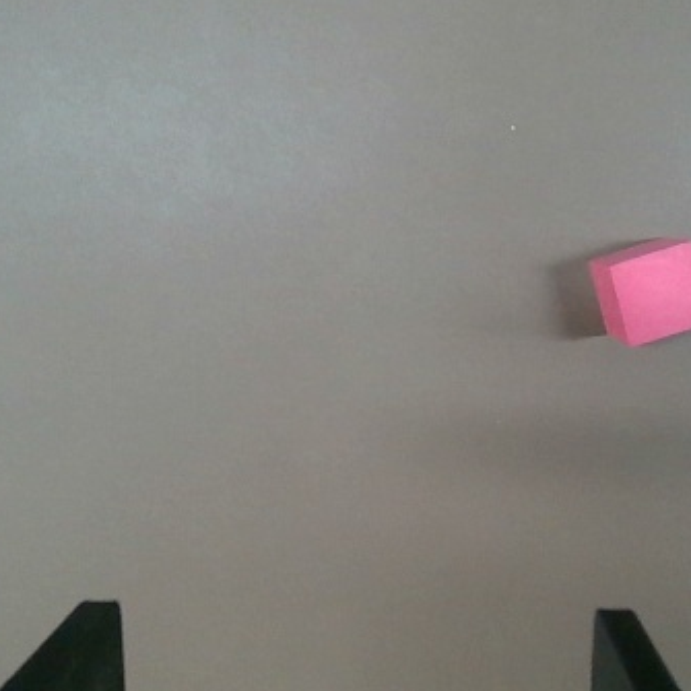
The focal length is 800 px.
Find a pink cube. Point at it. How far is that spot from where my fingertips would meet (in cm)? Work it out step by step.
Where the fingertips would meet: pixel (358, 653), depth ≈ 16.4 cm
Pink cube: pixel (646, 285), depth ≈ 54.5 cm
Forward = object depth - fingertip depth = 54.5 - 16.4 = 38.1 cm
Right of the fingertips ≈ 17.3 cm
Down from the fingertips ≈ -10.7 cm
Distance = √(forward² + right² + down²) = √(38.1² + 17.3² + (-10.7)²) = 43.2 cm
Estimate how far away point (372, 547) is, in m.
0.641
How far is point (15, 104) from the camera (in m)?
0.579
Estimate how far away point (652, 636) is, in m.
0.657
